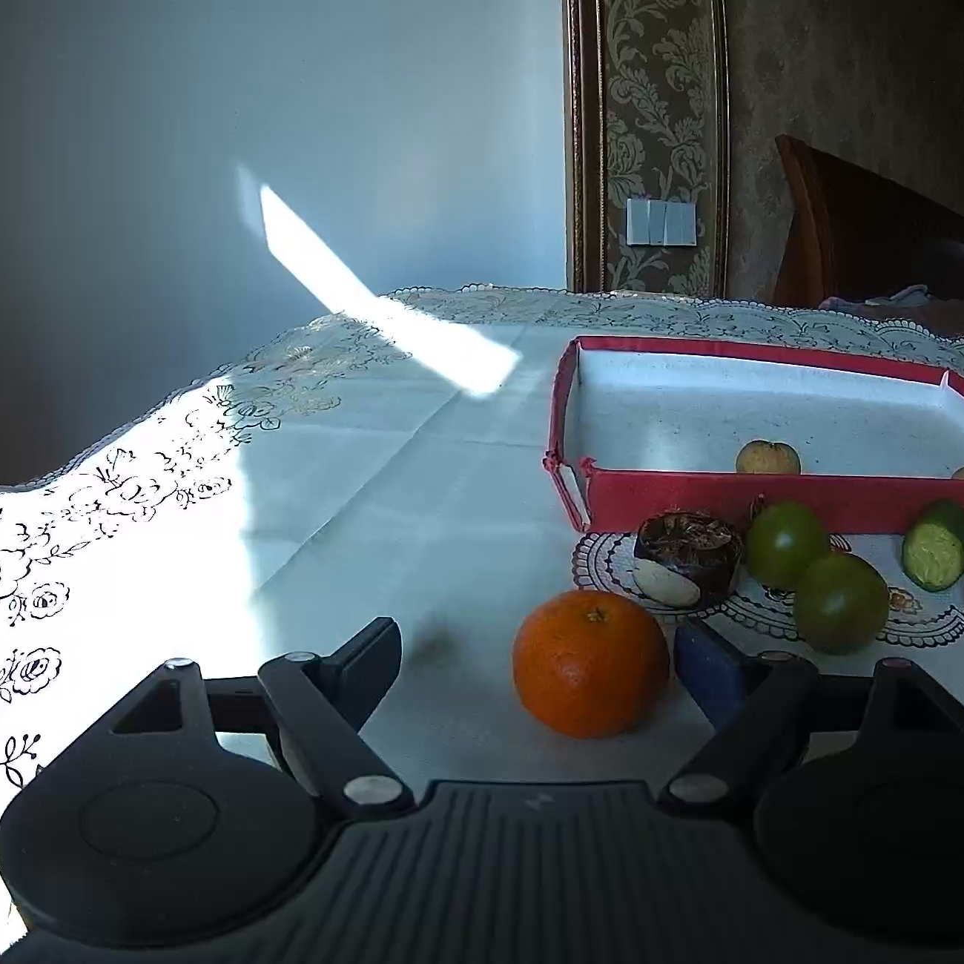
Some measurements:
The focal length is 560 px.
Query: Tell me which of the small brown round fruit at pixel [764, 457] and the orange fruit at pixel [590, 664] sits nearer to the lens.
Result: The orange fruit.
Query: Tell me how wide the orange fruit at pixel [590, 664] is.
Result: 0.041 metres.
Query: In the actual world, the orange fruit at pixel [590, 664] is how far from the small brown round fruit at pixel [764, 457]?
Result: 0.147 metres.
